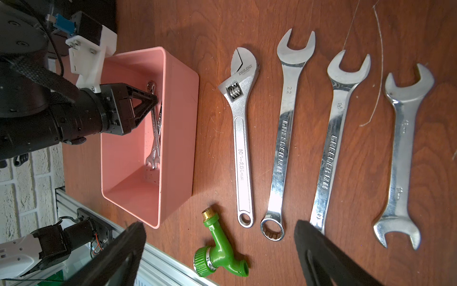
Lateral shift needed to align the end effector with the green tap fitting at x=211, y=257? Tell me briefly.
2 cm left or so.

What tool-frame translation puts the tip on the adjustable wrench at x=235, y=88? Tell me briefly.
Head 2 cm right, 5 cm up and 17 cm forward.

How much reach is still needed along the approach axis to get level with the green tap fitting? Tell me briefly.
9 cm along the approach axis.

